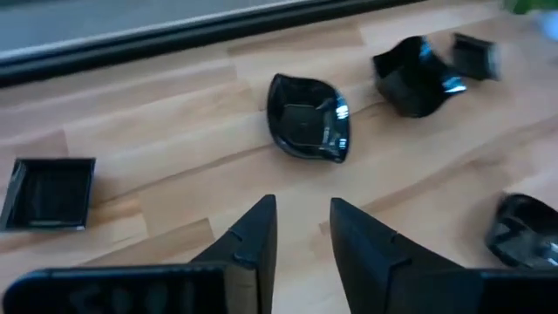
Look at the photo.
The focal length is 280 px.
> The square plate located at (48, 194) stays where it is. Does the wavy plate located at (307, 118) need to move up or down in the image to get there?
down
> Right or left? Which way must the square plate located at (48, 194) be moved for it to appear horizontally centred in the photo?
right
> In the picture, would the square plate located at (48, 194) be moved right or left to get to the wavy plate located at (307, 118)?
right
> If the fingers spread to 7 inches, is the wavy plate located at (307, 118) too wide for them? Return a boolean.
false
